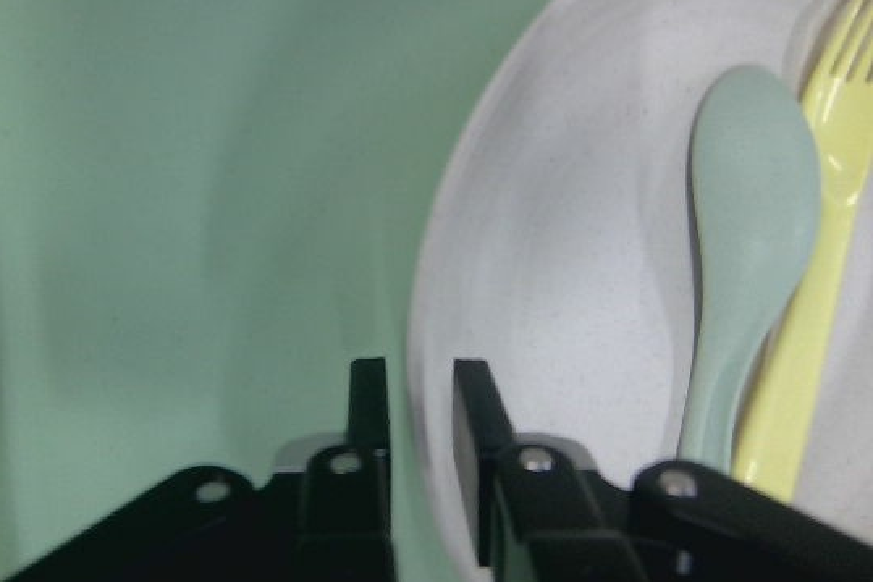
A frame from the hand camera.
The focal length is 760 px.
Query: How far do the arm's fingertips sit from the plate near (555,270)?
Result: Distance is 0.047 m.
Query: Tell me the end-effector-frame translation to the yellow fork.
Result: Head 0.110 m right, 0.064 m up and 0.055 m forward.
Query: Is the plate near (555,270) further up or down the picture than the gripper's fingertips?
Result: The plate near (555,270) is further up in the picture.
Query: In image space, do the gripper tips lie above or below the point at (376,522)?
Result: The gripper tips appear above the point at (376,522) in the photo.
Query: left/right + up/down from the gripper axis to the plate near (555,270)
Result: The in-plane displacement from the gripper axis to the plate near (555,270) amounts to 0.032 m right and 0.024 m up.
